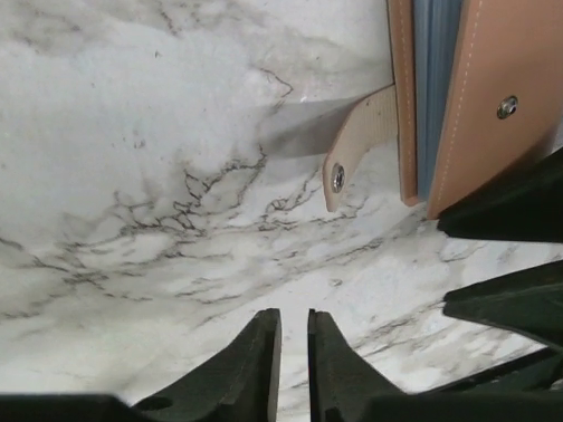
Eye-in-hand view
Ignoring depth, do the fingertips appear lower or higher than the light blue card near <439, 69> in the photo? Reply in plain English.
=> The fingertips are lower in the photo.
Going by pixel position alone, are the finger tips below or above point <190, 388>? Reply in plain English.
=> In the image, the finger tips are above point <190, 388>.
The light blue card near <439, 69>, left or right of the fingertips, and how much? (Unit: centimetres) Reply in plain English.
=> I need to move sideways to line up with the light blue card near <439, 69>, and the move is 5.1 centimeters to the right.
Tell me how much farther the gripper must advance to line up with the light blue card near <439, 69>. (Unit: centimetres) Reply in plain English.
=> Looking down the gripper's axis, the fingertips are behind the light blue card near <439, 69> by 7.0 centimeters.
